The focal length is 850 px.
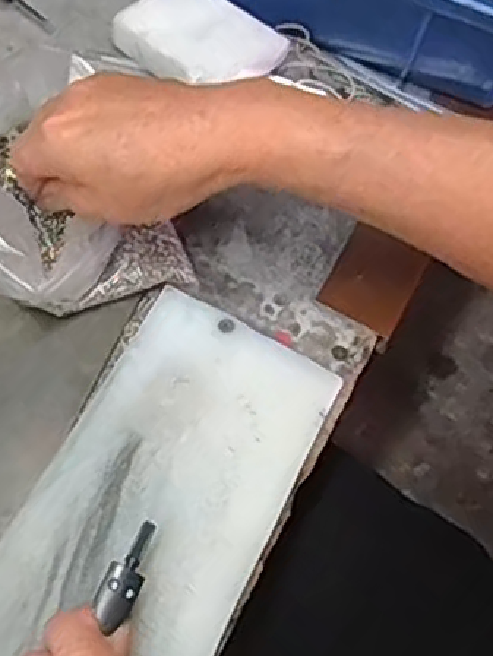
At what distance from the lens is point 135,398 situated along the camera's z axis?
14.62 inches

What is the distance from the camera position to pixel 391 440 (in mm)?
1077

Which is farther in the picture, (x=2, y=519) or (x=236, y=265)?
(x=236, y=265)

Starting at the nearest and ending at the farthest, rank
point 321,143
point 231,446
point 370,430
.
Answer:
point 321,143, point 231,446, point 370,430

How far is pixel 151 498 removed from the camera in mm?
352

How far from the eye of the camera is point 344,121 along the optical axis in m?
0.333

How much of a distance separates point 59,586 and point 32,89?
243mm

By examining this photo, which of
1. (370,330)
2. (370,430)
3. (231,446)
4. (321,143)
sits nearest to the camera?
(321,143)

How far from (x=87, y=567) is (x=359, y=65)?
0.316m

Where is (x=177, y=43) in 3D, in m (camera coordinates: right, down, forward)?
(-0.037, -0.155, 0.448)

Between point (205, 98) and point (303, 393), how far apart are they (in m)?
0.136

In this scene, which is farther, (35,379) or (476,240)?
(35,379)

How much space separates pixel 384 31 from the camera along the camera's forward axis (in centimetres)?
46.0

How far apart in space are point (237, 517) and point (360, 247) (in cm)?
14.8

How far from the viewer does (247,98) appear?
338 millimetres

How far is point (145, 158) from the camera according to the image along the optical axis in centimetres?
33.9

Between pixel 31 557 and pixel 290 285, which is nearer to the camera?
pixel 31 557

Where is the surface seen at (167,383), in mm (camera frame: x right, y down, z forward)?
(-36, 24, 376)

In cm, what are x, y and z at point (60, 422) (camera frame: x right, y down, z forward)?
(-8.2, 4.1, 36.7)

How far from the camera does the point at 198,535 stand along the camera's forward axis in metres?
0.348

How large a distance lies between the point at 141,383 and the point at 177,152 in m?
0.105

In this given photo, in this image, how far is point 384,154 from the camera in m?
0.331

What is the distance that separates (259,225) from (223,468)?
0.442ft
